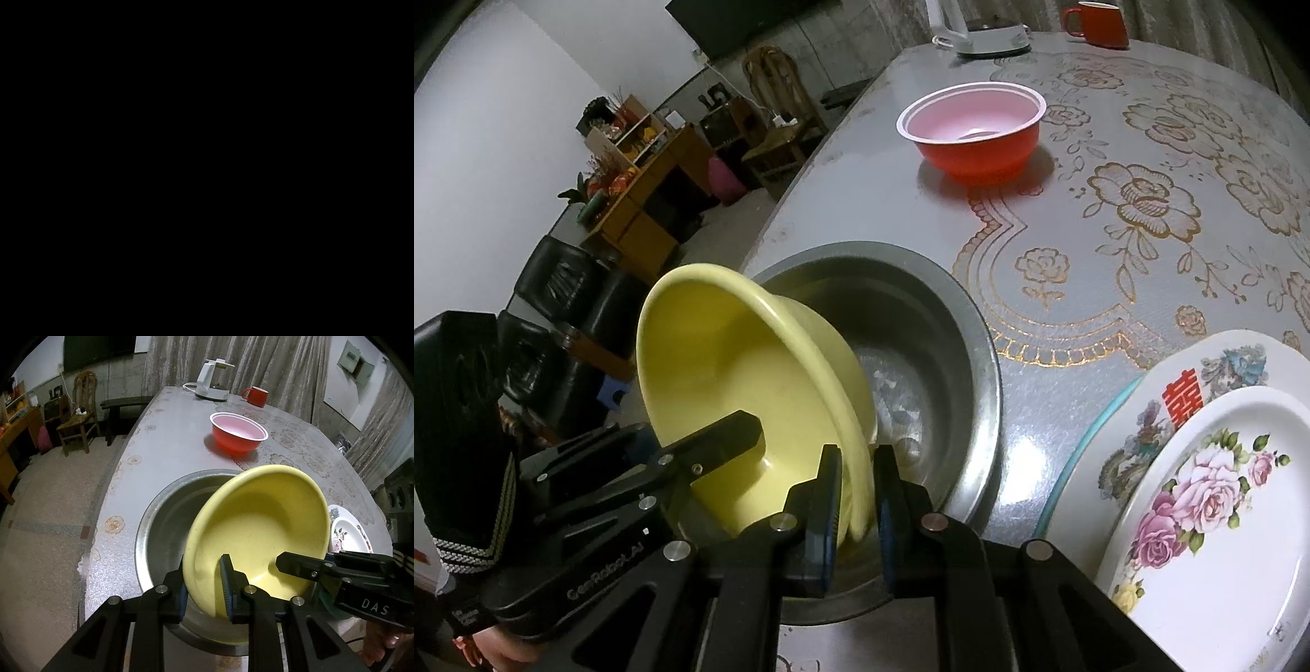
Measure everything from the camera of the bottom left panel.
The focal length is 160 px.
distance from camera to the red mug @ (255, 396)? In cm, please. Roughly 53.3 centimeters.
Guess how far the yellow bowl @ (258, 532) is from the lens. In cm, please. Approximately 13.3 centimeters.
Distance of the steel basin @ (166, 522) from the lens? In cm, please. Its depth is about 13.7 centimeters.
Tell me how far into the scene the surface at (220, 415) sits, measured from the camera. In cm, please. Roughly 27.7 centimeters from the viewpoint.
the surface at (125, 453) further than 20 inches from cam No
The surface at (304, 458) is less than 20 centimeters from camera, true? No
